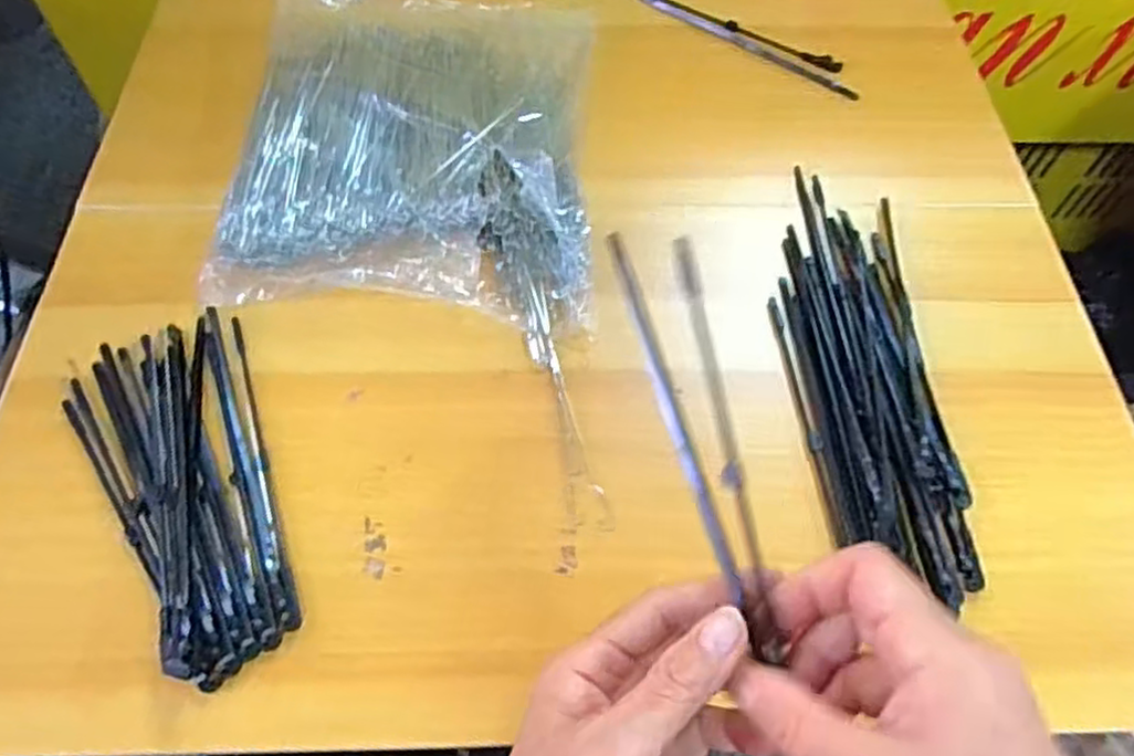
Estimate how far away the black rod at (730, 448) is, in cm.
28.1
